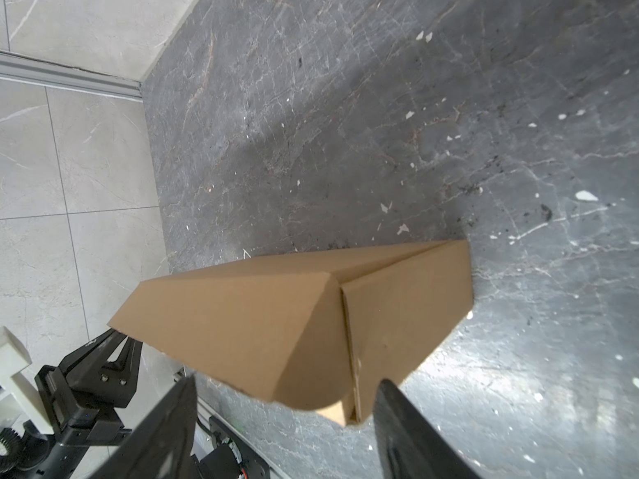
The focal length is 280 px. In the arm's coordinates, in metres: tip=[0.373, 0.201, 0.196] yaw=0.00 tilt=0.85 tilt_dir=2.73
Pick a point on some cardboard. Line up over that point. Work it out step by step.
Cardboard: pixel (298, 327)
Where the gripper would land: (289, 391)
Gap right in the picture ≈ -0.004 m
Gap up in the picture ≈ 0.017 m
Picture right, in the arm's axes = (cos(yaw), sin(yaw)) = (cos(0.00), sin(0.00)) = (1.000, 0.000)
Picture up, in the arm's axes = (-sin(yaw), cos(yaw)) = (0.000, 1.000)
Move = gap right * picture right + gap up * picture up = -0.004 * (1.000, 0.000) + 0.017 * (0.000, 1.000) = (-0.004, 0.017) m
Goal = tip + move = (0.373, 0.201) + (-0.004, 0.017) = (0.369, 0.218) m
Length of the move = sqrt((-0.004)^2 + 0.017^2) = 0.017 m
Lined up already (within 0.02 m)? 0.017 < 0.02, so yes
